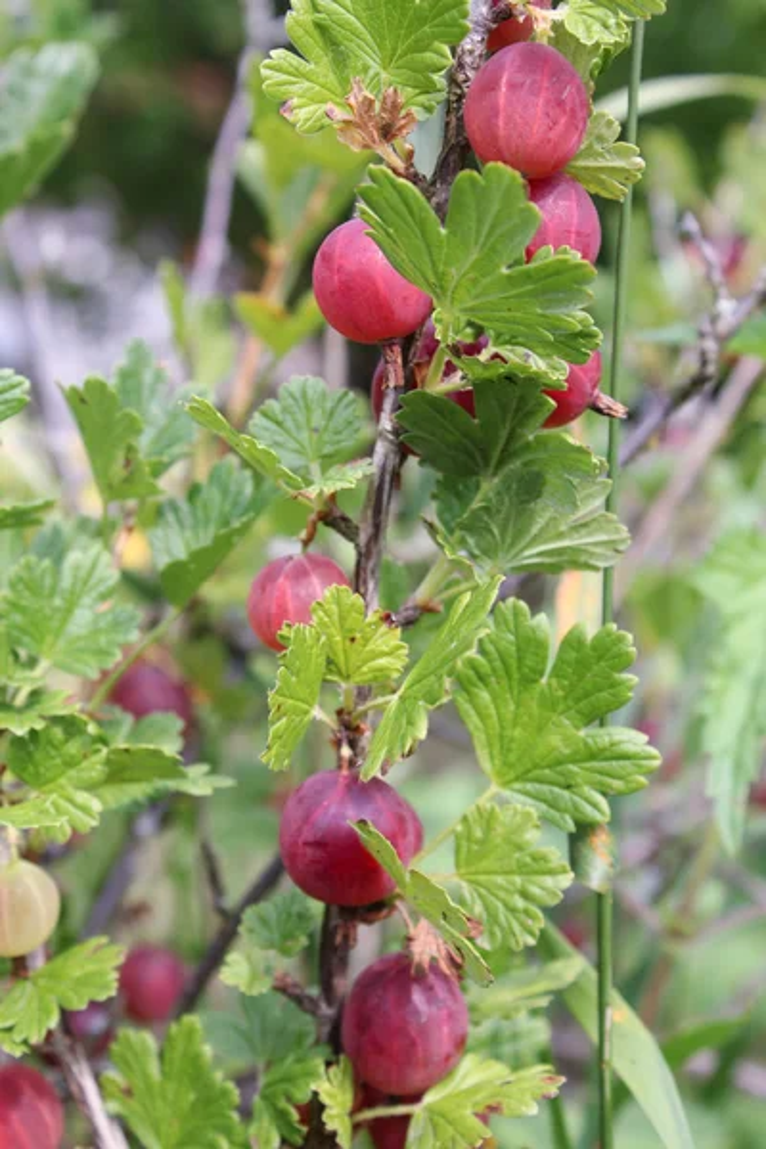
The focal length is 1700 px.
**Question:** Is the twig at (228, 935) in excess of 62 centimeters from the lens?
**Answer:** no

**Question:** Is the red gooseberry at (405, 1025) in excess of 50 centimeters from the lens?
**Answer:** no

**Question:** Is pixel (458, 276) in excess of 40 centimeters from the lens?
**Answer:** no

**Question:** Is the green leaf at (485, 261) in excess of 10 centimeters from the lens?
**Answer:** yes

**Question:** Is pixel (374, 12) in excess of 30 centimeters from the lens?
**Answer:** no

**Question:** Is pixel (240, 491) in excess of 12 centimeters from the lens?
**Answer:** yes

